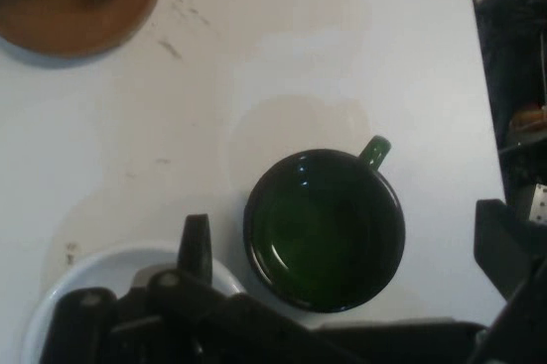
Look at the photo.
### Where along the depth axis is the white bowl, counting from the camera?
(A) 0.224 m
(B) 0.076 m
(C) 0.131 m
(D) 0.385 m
(D)

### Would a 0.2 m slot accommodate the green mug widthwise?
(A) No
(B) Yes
(B)

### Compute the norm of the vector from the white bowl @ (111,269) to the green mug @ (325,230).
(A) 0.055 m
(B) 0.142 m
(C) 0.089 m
(B)

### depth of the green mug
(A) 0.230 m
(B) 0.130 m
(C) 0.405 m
(C)

